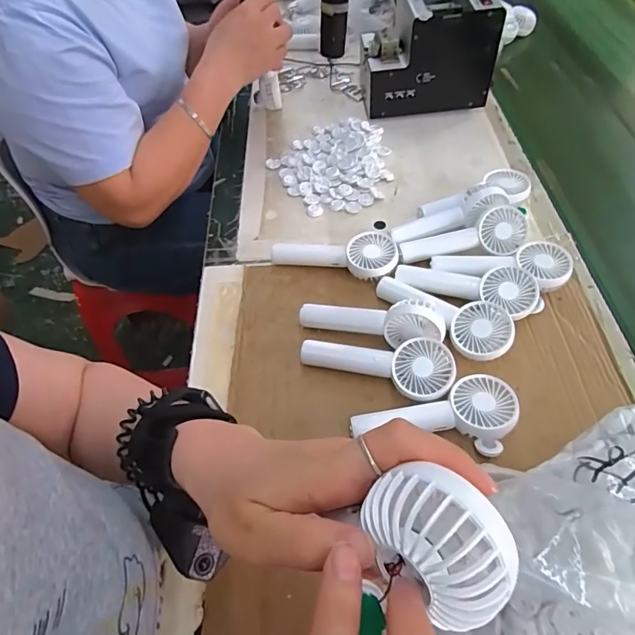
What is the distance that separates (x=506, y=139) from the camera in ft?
2.196

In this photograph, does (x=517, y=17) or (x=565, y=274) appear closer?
(x=565, y=274)

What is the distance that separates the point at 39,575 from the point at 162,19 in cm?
71.1

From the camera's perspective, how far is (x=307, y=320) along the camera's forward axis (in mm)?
478

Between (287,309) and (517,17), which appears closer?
(287,309)

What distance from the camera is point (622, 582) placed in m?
0.238

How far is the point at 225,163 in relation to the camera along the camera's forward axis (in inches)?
26.35

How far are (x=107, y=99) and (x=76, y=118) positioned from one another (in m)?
0.042

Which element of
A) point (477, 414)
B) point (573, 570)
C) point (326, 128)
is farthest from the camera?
point (326, 128)

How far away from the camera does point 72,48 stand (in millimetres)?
488

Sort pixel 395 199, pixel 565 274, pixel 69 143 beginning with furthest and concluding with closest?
pixel 395 199, pixel 69 143, pixel 565 274

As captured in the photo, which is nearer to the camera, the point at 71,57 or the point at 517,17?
the point at 71,57

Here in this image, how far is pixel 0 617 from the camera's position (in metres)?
0.185

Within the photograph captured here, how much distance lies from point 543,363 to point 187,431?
0.356 m

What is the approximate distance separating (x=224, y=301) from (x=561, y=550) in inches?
15.28

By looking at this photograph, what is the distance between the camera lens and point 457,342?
44.8 cm

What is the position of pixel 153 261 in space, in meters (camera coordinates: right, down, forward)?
(-0.265, -0.090, 0.742)

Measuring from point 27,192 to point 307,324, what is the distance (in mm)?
543

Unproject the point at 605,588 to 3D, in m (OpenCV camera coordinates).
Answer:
(0.149, 0.140, 0.239)

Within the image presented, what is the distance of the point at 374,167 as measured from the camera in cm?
63.5

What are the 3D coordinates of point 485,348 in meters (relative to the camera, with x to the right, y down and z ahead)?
(0.160, 0.030, 0.439)

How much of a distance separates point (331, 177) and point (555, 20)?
0.633 metres

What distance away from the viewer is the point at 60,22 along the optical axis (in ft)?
1.567
